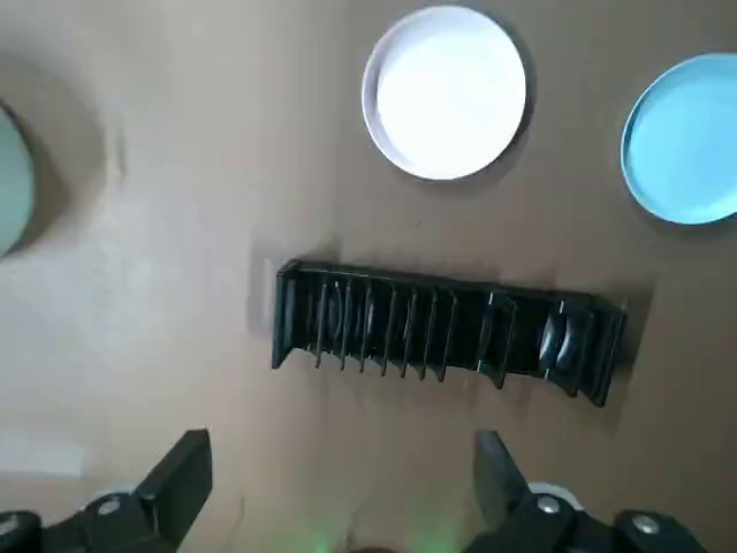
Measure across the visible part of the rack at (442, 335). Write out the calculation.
Physical size ≈ 40.2 cm
Edge pixels: (275, 311), (619, 351)
Size in pixels = sqrt((619 - 275)^2 + (351 - 311)^2) = 346 px
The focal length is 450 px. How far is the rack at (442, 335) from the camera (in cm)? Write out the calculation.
Distance from the camera = focal length * physical size / size in pixels = 450 * 40.2 / 346 = 52.3 cm
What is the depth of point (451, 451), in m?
0.633
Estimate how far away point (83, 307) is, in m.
0.605
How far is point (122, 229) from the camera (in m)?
0.578
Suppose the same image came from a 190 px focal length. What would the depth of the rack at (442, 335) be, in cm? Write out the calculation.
Distance from the camera = focal length * physical size / size in pixels = 190 * 40.2 / 346 = 22.1 cm
